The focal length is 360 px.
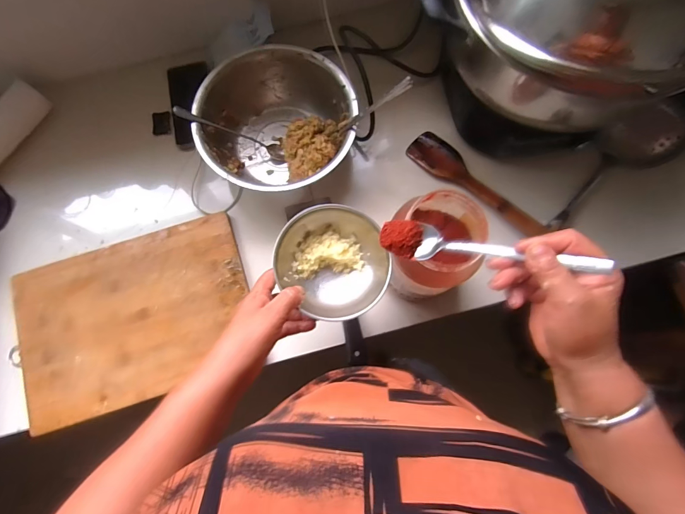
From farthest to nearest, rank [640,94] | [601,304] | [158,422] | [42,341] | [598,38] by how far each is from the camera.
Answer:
[42,341] > [640,94] > [598,38] > [158,422] > [601,304]

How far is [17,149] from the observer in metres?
0.610

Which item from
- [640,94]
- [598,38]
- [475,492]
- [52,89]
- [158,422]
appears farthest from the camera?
[52,89]

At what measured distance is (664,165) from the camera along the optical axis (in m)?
0.607

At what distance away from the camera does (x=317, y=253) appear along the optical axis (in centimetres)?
44.2

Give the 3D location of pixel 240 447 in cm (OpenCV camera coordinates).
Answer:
(-6.8, 12.6, 23.1)

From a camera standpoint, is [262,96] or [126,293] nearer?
[126,293]

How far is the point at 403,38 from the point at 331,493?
0.706 metres

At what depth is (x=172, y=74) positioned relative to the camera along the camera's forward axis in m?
0.652

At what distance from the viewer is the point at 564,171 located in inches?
24.00

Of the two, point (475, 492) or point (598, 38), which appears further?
point (598, 38)

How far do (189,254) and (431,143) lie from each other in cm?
45.4

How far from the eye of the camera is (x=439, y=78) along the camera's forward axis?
0.667 metres

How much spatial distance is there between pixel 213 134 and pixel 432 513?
0.579 metres

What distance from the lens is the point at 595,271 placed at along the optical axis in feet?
0.956

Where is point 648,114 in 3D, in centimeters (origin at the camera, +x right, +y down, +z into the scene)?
(47.7, -22.2, 58.0)

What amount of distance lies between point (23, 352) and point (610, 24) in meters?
0.885

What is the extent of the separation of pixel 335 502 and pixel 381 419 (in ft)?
0.254

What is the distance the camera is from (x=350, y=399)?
0.311m

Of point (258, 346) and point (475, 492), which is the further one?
point (258, 346)

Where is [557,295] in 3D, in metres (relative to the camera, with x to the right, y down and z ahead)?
(0.168, 0.031, 0.285)

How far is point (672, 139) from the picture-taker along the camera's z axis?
1.932 ft

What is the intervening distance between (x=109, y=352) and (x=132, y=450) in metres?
0.289
